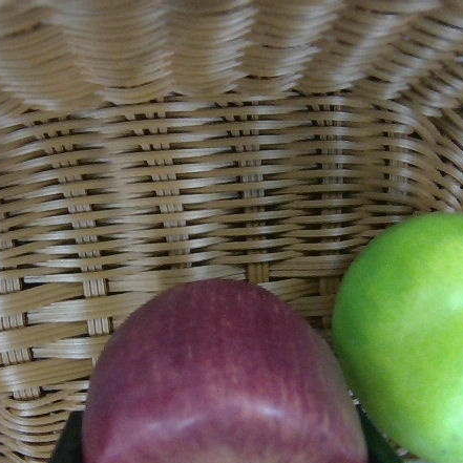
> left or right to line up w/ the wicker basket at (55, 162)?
I'd say left.
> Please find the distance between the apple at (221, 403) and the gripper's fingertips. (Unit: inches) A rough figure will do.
Approximately 2in.
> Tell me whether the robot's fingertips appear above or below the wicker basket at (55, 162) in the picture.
The robot's fingertips appear below the wicker basket at (55, 162) in the picture.
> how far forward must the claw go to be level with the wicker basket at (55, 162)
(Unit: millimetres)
Around 23mm forward.
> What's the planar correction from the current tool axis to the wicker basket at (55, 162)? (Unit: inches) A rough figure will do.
You'd move 2in left and 3in up.
